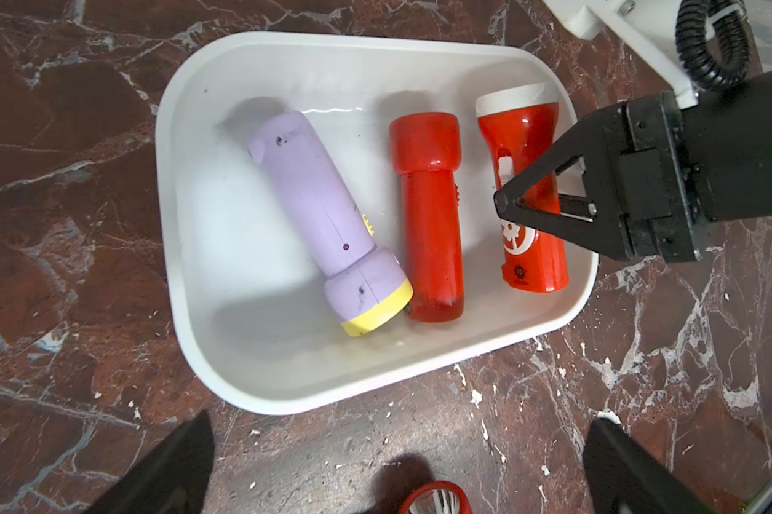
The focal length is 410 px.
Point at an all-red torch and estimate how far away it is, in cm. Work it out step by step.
Position in the image: (429, 214)
Edge pixels: (423, 113), (438, 322)
Apparent size = √((438 − 423)² + (322 − 113)²) = 210 px
Real size ≈ 11.9 cm
Depth = focal length × real size ÷ apparent size = 410 × 11.9 ÷ 210 = 23.2 cm
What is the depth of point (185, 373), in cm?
22.2
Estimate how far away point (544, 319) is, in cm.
25.6
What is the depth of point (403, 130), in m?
0.254
